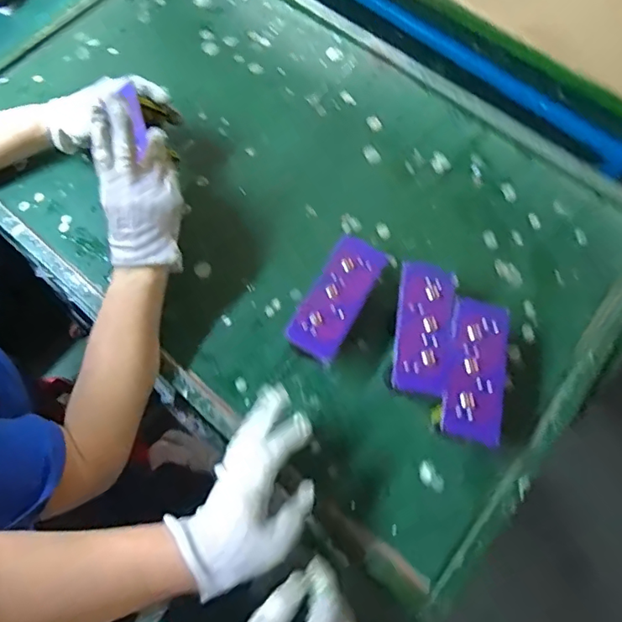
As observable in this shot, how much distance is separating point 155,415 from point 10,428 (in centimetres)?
71.9

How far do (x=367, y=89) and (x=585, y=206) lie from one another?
1.034ft

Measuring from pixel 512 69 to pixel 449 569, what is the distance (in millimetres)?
718

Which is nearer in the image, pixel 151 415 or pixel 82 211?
pixel 82 211

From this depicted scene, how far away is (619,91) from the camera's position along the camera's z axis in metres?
0.58

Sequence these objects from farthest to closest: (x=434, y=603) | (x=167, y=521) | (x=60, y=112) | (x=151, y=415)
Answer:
(x=151, y=415) > (x=60, y=112) > (x=434, y=603) > (x=167, y=521)

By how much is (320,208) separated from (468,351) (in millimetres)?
239

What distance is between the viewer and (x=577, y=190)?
0.69 meters

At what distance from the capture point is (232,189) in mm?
648

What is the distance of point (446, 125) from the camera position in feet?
2.30

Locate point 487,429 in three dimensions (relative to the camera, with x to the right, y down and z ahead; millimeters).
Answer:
(163, 110, 531)

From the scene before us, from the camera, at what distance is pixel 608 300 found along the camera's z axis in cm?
65.1

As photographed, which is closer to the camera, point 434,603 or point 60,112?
point 434,603

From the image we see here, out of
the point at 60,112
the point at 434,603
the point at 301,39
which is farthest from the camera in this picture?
the point at 301,39

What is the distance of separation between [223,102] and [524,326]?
0.47m

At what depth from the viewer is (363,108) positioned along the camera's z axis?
0.70 meters

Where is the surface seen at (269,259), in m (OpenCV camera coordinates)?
(-0.053, -0.063, 0.621)

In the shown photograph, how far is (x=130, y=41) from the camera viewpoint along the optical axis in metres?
0.72

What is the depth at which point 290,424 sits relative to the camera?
0.47 meters

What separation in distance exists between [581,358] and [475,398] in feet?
0.52

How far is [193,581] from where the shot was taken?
0.43 meters

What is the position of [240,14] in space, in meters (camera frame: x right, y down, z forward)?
(-0.108, -0.452, 0.744)

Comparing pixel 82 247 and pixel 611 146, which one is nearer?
pixel 82 247
